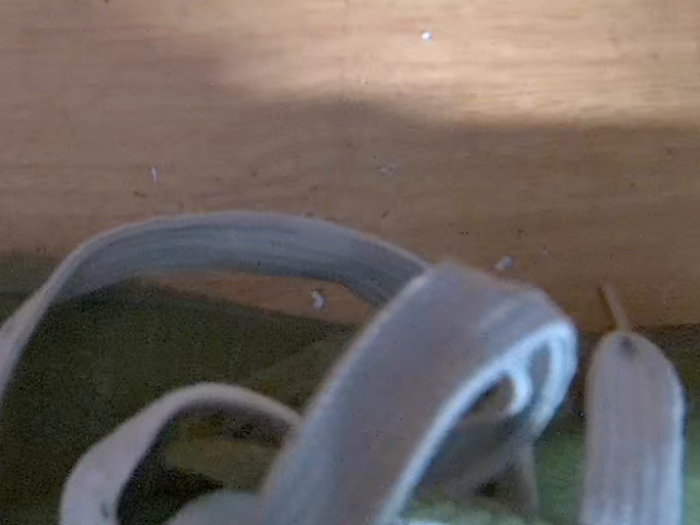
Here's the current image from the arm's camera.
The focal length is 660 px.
**Question:** How far does point (360, 195) lie from the point of view of this shot? Give it in inches.
**Answer:** approximately 6.3 inches

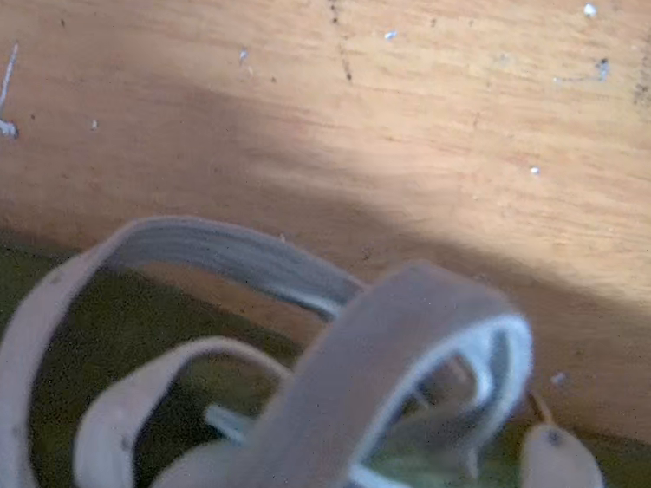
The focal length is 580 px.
**Question:** How far does point (44, 153) lie from the point of view of this shot? Give it in inches.
**Answer:** approximately 4.8 inches

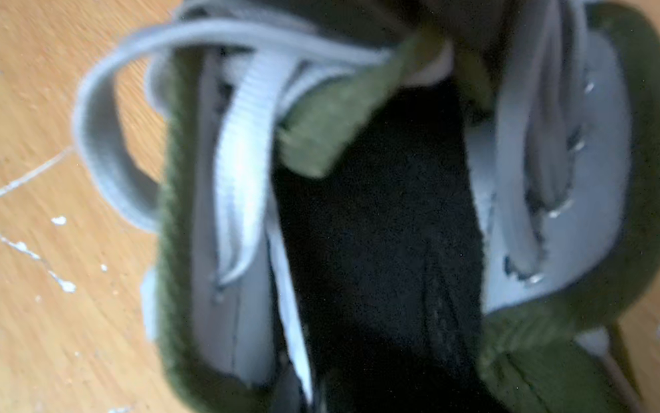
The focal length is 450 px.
**Question:** How far does point (172, 407) lie from the point of view of this shot? Give it in inches.
**Answer:** approximately 5.7 inches

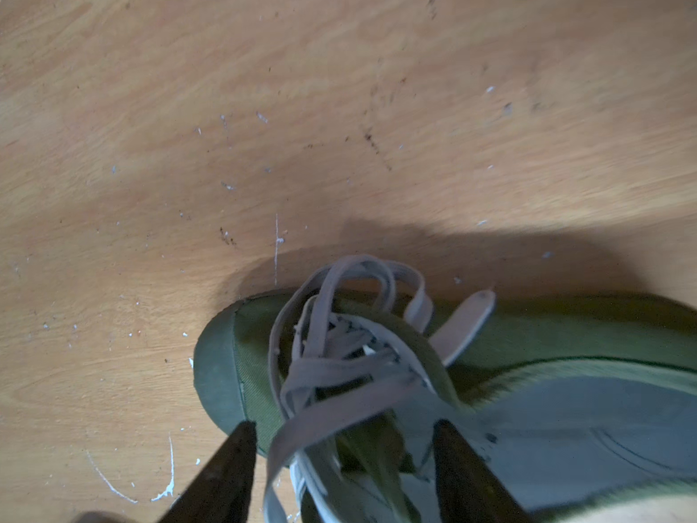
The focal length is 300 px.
**Question:** How far does point (505, 262) lie from the point of view of this shot? Give it in inches.
**Answer:** approximately 6.4 inches

